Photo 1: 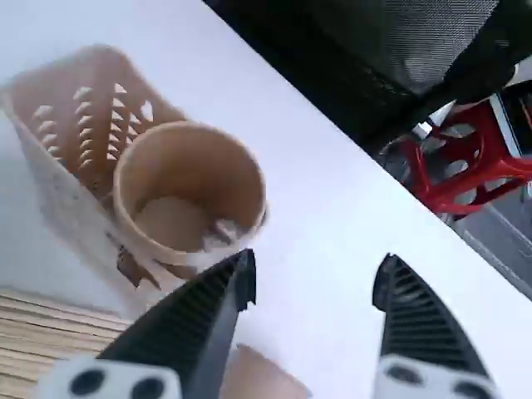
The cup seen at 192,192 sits 33.6 cm from the camera.
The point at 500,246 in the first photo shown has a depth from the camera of 164.6 cm.
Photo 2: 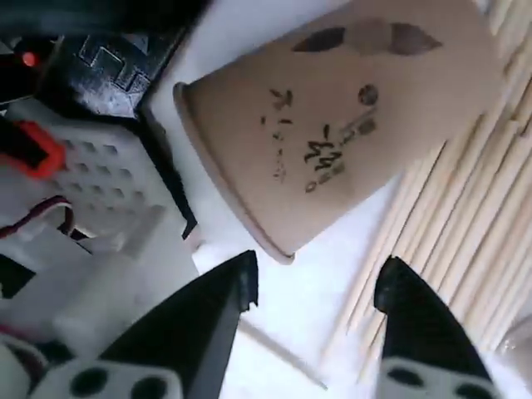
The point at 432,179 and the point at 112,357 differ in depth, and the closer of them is the point at 112,357.
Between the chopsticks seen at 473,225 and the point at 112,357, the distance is 17.3 cm.
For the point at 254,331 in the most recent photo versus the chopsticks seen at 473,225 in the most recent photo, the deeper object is the point at 254,331 in the most recent photo.
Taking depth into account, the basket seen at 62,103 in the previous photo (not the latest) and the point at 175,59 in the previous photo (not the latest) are 19.6 cm apart.
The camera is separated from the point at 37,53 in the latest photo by 15.3 cm.
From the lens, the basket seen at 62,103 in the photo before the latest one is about 24.1 cm away.
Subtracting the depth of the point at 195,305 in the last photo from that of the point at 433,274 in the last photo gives 9.8 cm.
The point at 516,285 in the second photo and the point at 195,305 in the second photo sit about 18.5 cm from each other.
